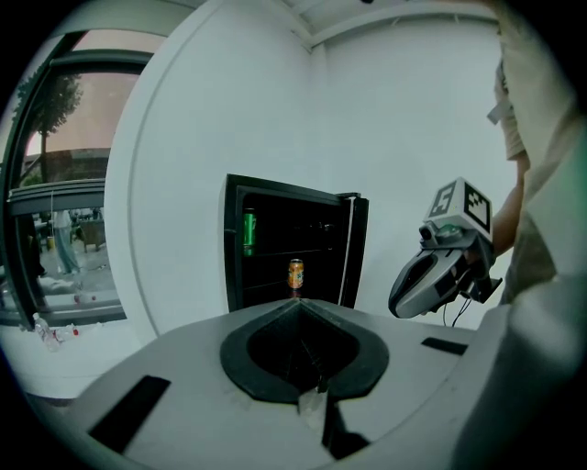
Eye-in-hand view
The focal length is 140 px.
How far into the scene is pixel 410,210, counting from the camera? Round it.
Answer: The depth is 0.57 m.
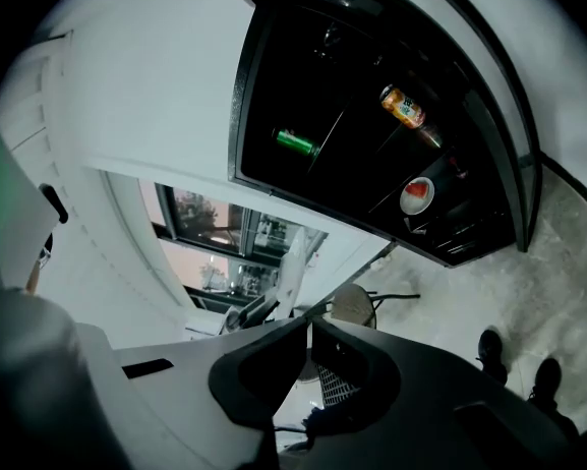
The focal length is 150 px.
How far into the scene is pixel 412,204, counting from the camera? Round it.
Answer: The depth is 0.44 m.
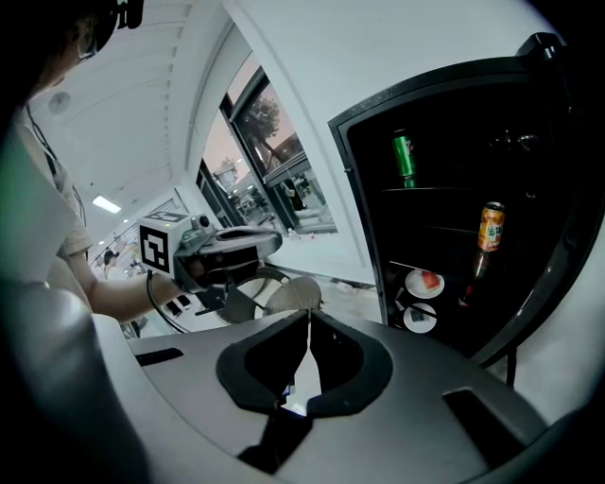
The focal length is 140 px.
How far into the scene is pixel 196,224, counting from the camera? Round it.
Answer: The depth is 0.16 m.
